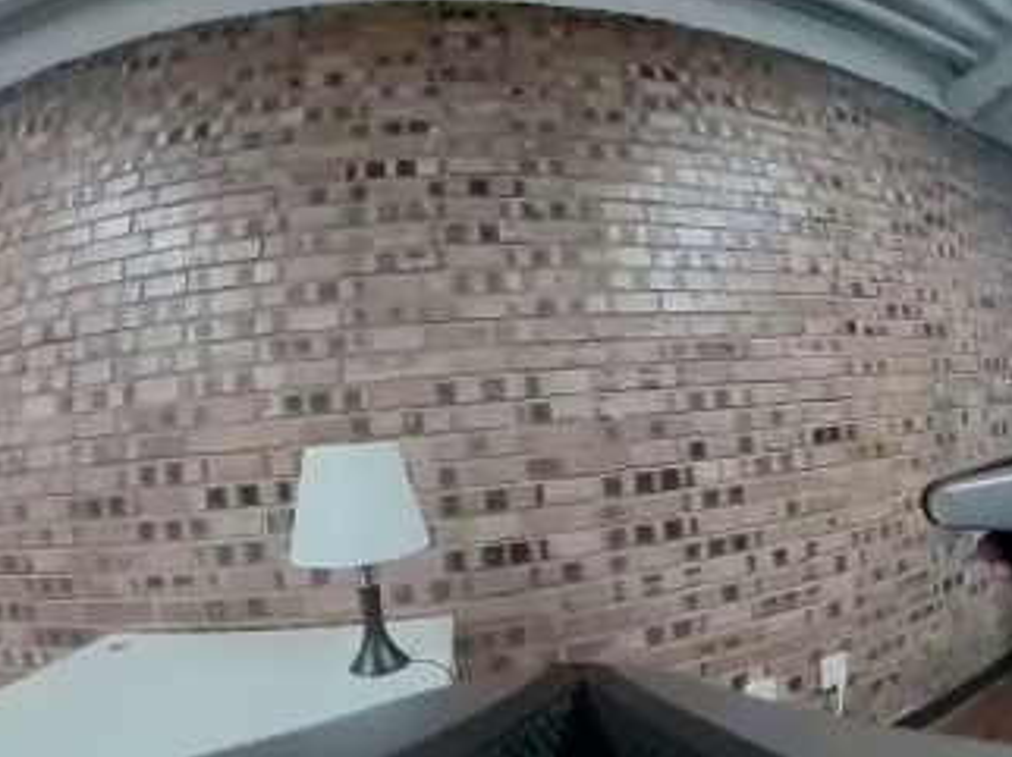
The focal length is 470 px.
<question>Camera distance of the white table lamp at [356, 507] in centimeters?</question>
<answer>63.4</answer>
